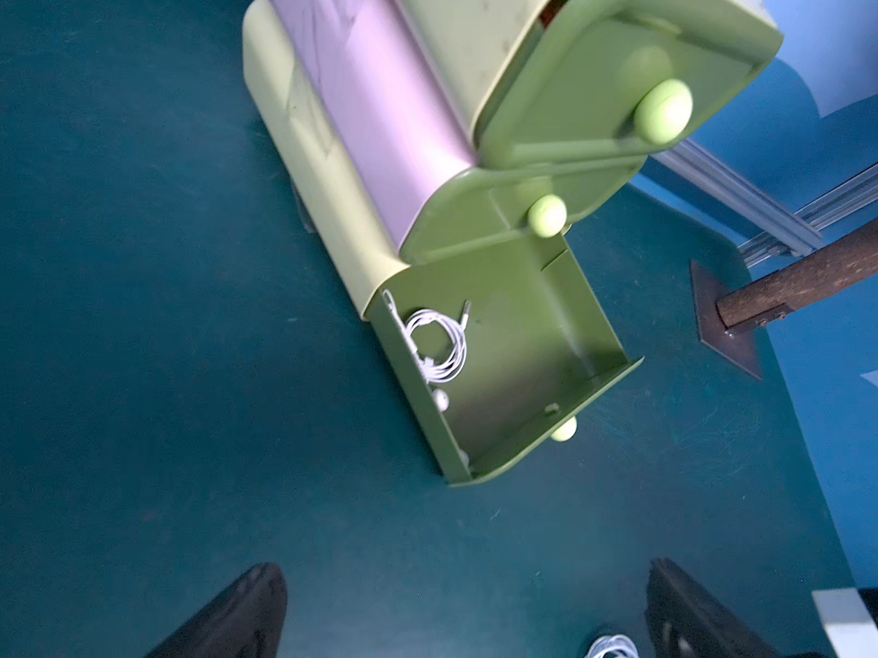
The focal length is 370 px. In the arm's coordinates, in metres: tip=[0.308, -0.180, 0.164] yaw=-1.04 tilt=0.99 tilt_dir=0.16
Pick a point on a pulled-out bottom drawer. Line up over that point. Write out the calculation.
Pulled-out bottom drawer: at (533, 341)
Where the gripper would land: (342, 538)
Error right in the picture: about 0.145 m
Error up in the picture: about 0.146 m
Picture right, in the arm's axes = (cos(yaw), sin(yaw)) = (cos(-1.04), sin(-1.04)) = (0.506, -0.862)
Picture up, in the arm's axes = (-sin(yaw), cos(yaw)) = (0.862, 0.506)
Move = error right * picture right + error up * picture up = 0.145 * (0.506, -0.862) + 0.146 * (0.862, 0.506) = (0.199, -0.051) m
Goal = tip + move = (0.308, -0.180) + (0.199, -0.051) = (0.507, -0.231) m
Distance to move = sqrt(0.199^2 + (-0.051)^2) = 0.205 m
Lined up before moving (within 0.02 m)? 0.205 >= 0.02, so no
